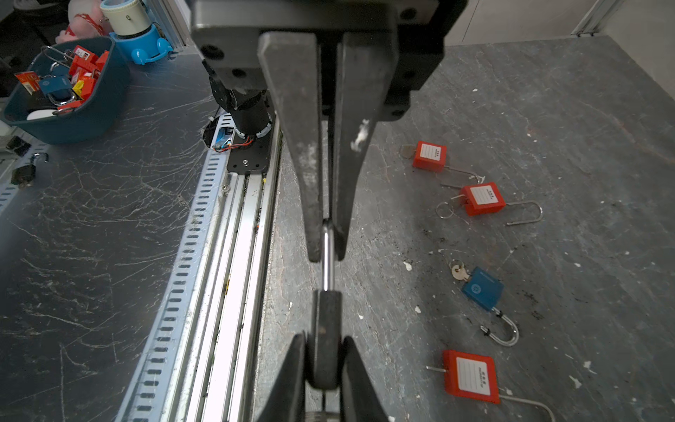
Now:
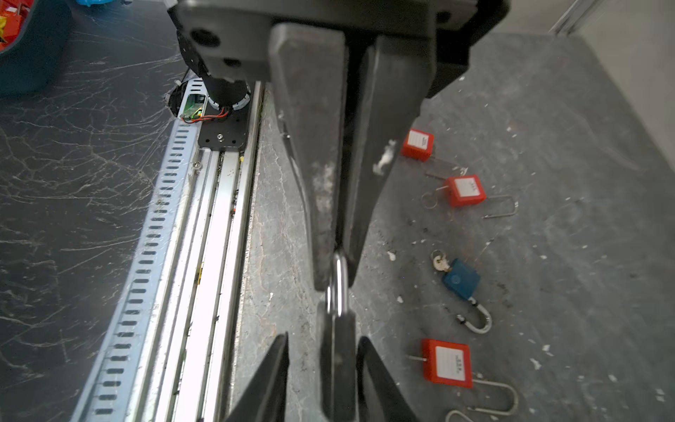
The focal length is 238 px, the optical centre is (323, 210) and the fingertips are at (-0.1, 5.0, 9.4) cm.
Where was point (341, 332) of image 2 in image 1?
[325, 305]
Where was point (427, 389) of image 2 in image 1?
[450, 404]
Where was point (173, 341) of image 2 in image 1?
[203, 346]
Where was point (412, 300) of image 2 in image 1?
[431, 310]
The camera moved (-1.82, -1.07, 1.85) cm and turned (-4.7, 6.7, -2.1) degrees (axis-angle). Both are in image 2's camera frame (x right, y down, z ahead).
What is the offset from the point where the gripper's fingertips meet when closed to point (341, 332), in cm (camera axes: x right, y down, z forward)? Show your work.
In image 1: (325, 305)
Lens distortion: small
Corrected for the turn = (325, 305) rotated by (4.7, -6.7, 2.1) degrees = (294, 283)
Shift in y = 283 - 332 = -49 px
Pixels from centre = 283 - 210 = 73 px
Depth = (focal length * move down - pixels from centre * move ahead) / shift = (238 * (-1.07) - 73 * 1.85) / (-49) = (-254.66 - 135.05) / (-49) = -389.71 / (-49) = 8.0 cm
Right of the camera ≈ 0.6 cm
Down from the camera ≈ 3.8 cm
From the fingertips = (right, down, depth) - fingertips = (0.6, 3.8, 8.0) - (-0.1, 5.0, 9.4) = (0.7, -1.2, -1.4) cm
Between the fingers? maybe
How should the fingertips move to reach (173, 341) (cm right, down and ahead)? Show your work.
In image 1: (203, 346)
Lens distortion: small
Corrected for the turn = (203, 346) rotated by (4.7, -6.7, 2.1) degrees = (167, 324)
Shift in y = 324 - 341 = -17 px
Pixels from centre = 324 - 210 = 114 px
Depth = (focal length * move down - pixels from centre * move ahead) / shift = (238 * (-1.07) - 114 * 1.85) / (-17) = (-254.66 - 210.9) / (-17) = -465.56 / (-17) = 27.4 cm
Right of the camera ≈ -17.1 cm
Down from the camera ≈ 14.1 cm
From the fingertips = (right, down, depth) - fingertips = (-17.1, 14.1, 27.4) - (-0.1, 5.0, 9.4) = (-17.0, 9.1, 18.0) cm
Between the fingers? no
